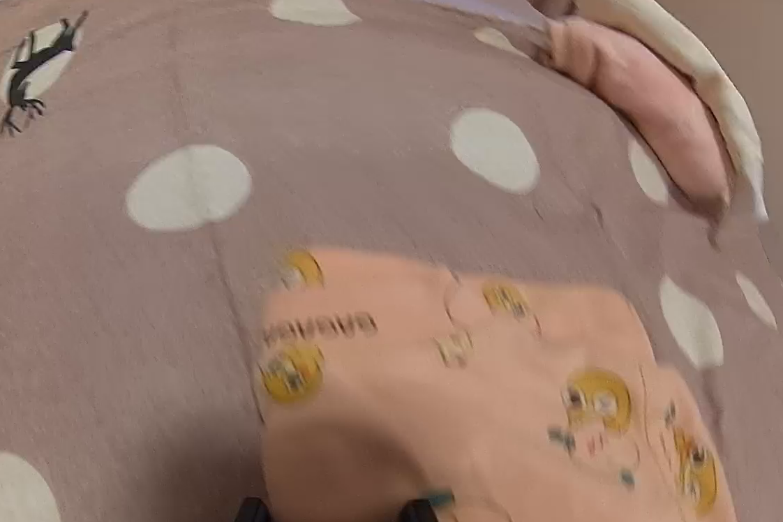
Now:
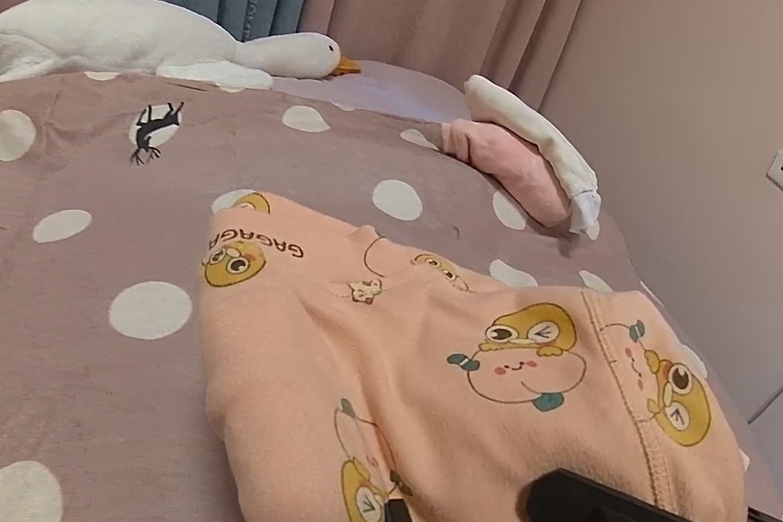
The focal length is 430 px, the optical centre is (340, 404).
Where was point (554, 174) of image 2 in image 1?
[718, 129]
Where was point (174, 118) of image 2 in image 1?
[69, 40]
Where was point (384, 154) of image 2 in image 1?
[461, 64]
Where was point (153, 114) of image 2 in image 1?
[37, 43]
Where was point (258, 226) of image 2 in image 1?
moved
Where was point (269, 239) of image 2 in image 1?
moved
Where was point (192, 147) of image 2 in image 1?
[100, 83]
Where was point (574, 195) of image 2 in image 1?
[745, 165]
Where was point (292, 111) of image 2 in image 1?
out of view
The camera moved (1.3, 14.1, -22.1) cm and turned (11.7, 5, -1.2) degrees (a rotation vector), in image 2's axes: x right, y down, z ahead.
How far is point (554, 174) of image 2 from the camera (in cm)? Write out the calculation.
Same point in image 1: (718, 129)
Lens distortion: too large to triangulate
Estimated depth ≈ 50.0 cm
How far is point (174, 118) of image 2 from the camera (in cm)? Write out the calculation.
Same point in image 1: (69, 40)
Lens distortion: too large to triangulate
Estimated depth ≈ 41.5 cm
